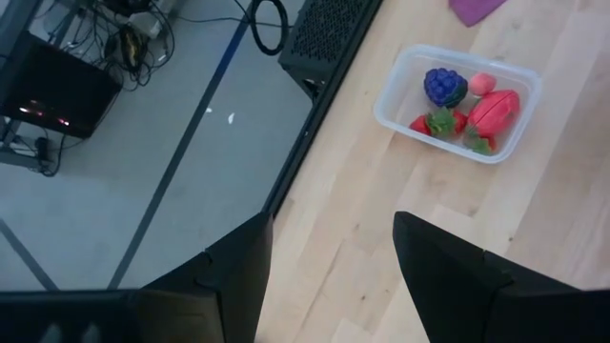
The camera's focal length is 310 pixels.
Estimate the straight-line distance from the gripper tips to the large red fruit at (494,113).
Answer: 34.5cm.
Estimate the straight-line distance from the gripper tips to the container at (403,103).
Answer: 39.3cm.
